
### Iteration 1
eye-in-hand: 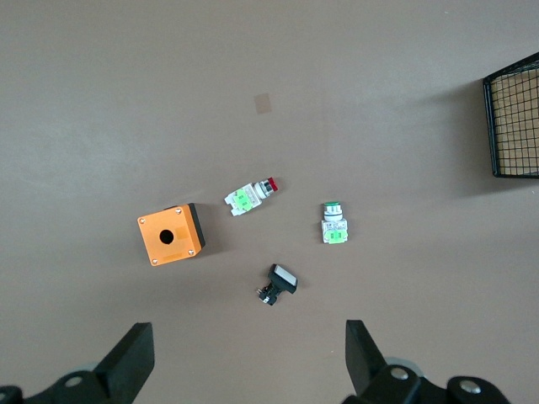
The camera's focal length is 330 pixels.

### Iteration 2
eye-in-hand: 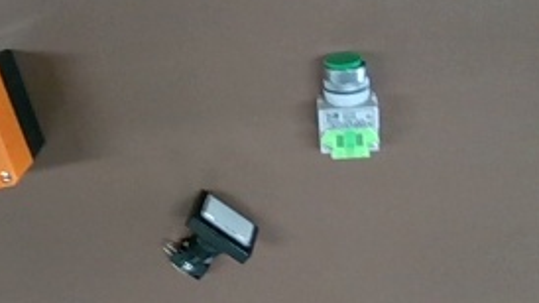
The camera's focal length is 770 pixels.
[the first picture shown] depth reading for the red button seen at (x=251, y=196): 510 millimeters.
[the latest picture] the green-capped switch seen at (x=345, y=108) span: 68 millimeters.
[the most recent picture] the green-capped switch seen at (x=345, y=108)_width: 38 millimeters.
